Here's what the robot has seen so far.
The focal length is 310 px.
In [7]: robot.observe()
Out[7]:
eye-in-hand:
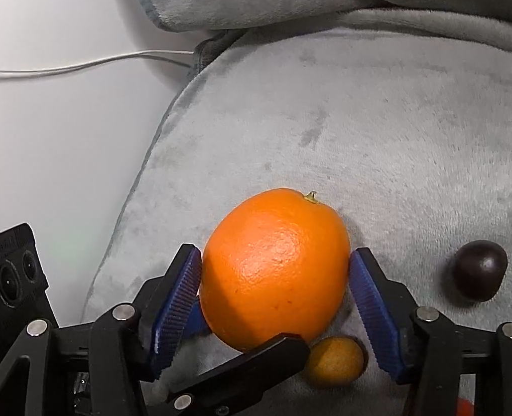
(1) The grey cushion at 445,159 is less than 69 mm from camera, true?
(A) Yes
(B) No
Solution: B
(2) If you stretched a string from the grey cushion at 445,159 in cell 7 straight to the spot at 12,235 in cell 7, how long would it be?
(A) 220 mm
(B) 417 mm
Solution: A
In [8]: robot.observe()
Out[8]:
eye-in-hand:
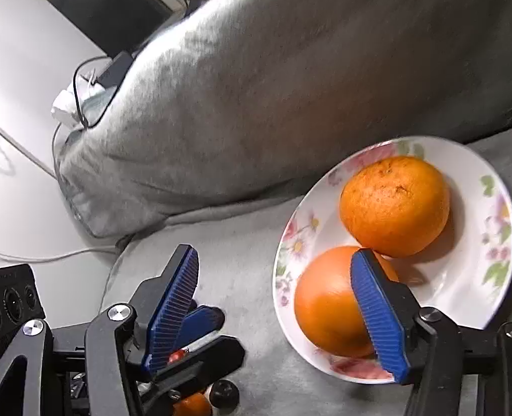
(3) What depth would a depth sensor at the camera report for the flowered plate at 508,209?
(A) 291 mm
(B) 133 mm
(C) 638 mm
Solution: B
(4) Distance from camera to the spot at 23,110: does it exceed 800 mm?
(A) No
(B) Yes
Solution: A
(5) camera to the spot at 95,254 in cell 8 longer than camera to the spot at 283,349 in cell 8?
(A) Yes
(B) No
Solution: A
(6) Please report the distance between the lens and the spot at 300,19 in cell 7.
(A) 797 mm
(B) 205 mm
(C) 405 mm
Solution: B
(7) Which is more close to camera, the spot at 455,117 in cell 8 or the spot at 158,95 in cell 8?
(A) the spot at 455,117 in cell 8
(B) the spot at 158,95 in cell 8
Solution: A
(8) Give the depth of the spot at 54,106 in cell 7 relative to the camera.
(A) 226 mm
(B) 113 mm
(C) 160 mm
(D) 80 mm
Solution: A
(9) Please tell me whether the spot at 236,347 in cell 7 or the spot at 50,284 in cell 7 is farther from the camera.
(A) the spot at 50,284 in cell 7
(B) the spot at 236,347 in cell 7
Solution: A
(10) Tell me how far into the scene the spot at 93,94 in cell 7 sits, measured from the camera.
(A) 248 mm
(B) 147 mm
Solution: A
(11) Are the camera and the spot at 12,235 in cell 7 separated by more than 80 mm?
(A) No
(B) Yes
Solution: B
